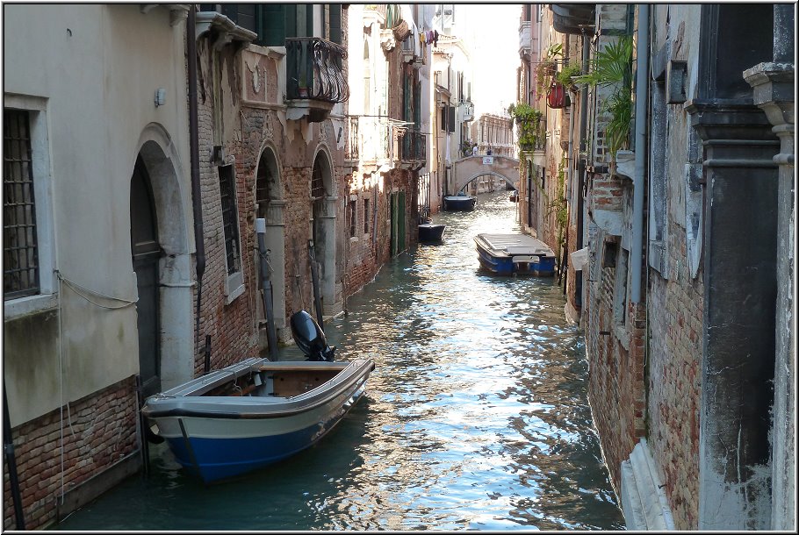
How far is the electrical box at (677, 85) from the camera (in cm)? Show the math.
Endpoints: (677, 60), (675, 104)
Physical size ≈ 22.0 cm
Apparent size = √((677 − 675)² + (104 − 60)²) = 44 px
Focal length ≈ 990 px
Depth = focal length × physical size ÷ apparent size = 990 × 22.0 ÷ 44 = 495.0 cm
